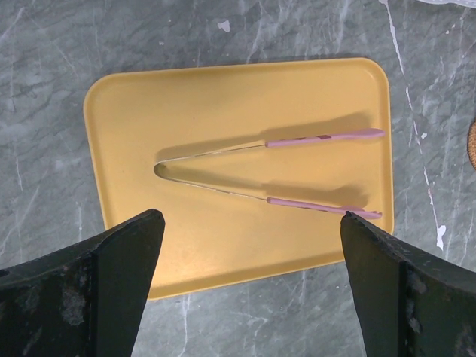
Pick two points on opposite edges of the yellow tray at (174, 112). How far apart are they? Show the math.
Real size ≈ 31.2 cm
Edges: (98, 189), (391, 165)
Size in the image = sqrt((391 - 98)^2 + (189 - 165)^2) = 294 px
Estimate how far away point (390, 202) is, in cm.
37.9
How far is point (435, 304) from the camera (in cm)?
6.8
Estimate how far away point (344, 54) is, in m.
0.351
